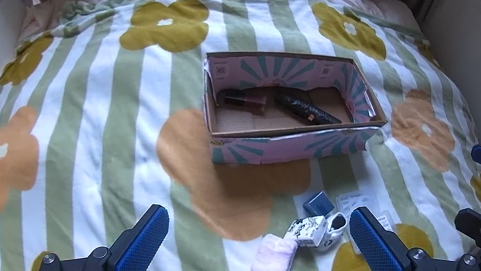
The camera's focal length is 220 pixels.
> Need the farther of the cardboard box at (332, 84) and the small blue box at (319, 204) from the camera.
the cardboard box
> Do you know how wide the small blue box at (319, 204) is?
4.2 centimeters
